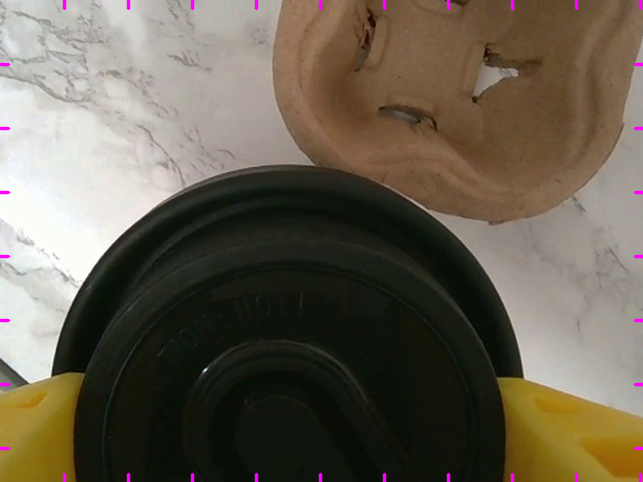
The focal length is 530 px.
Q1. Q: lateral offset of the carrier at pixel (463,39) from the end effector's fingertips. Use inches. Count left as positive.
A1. -2.5

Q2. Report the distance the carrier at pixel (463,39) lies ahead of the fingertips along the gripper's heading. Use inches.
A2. 5.1

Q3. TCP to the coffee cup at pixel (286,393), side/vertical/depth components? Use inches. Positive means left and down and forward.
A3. 0.0, -0.5, -0.4

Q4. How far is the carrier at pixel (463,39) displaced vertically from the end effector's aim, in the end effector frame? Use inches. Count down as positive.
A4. -1.8

